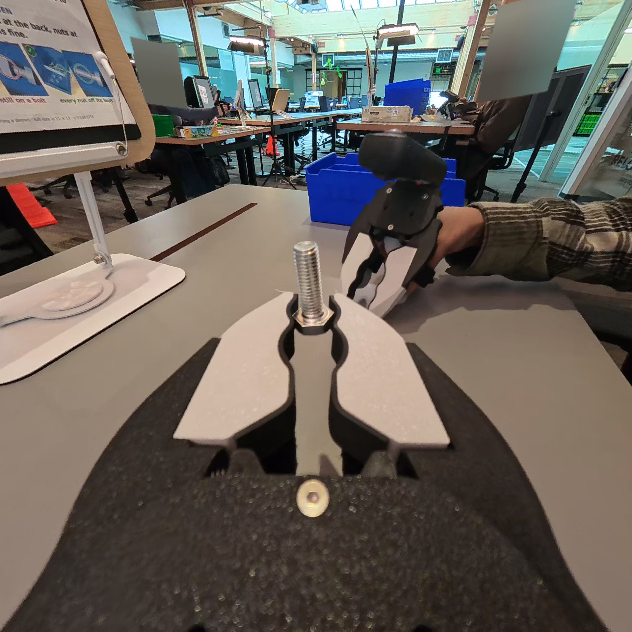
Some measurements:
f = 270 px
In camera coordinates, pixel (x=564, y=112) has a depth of 1.29 meters.
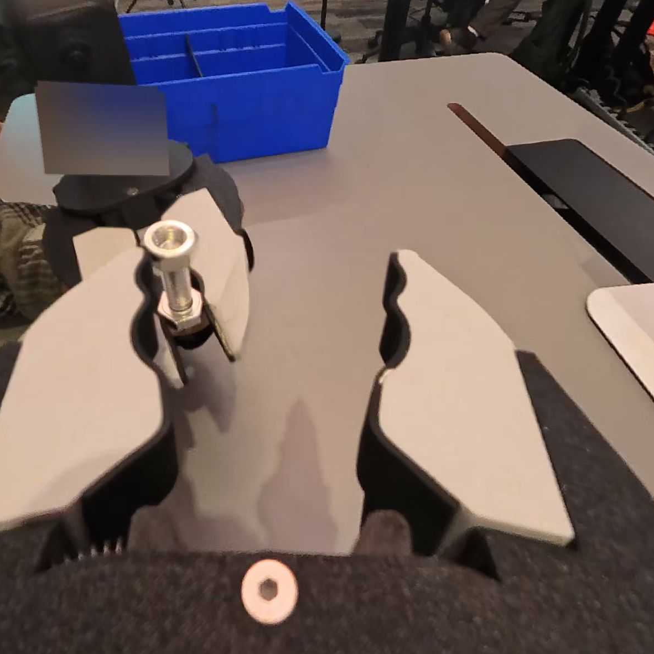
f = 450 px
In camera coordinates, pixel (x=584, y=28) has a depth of 2.30 meters.
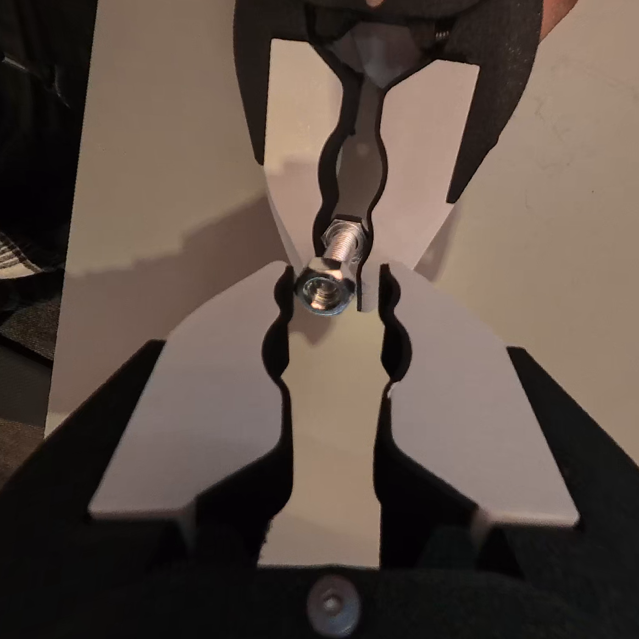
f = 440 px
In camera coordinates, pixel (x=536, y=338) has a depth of 0.31 meters.
